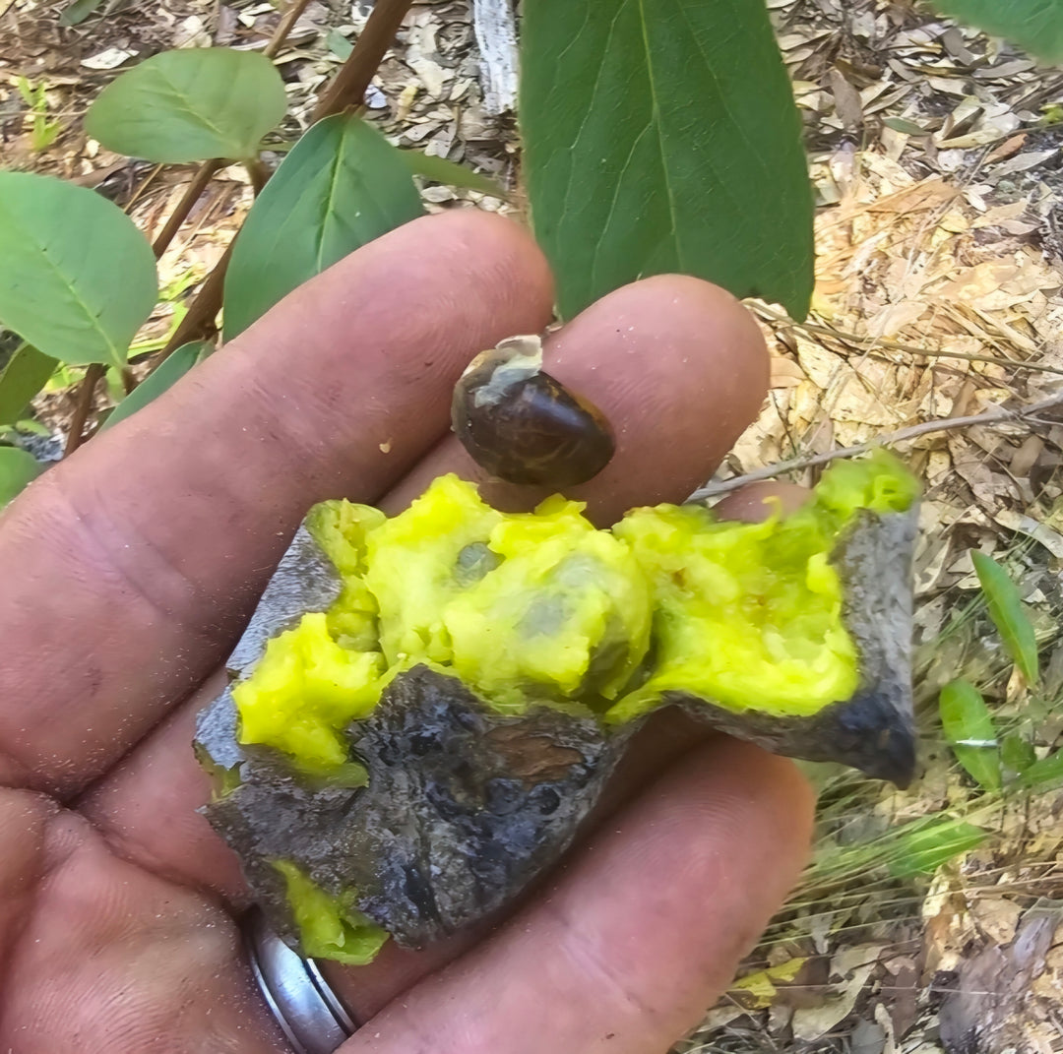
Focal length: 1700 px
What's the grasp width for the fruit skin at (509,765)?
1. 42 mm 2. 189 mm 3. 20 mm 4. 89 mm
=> 1
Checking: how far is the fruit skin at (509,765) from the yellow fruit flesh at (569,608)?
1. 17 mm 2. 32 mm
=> 1
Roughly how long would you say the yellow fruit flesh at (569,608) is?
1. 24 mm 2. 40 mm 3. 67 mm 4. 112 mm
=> 3
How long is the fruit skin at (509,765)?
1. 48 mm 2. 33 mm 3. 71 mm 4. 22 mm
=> 3
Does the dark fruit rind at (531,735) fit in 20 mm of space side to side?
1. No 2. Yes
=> 1
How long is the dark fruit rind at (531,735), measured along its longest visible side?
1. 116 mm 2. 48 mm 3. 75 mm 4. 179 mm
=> 3
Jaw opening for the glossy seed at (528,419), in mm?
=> 12 mm
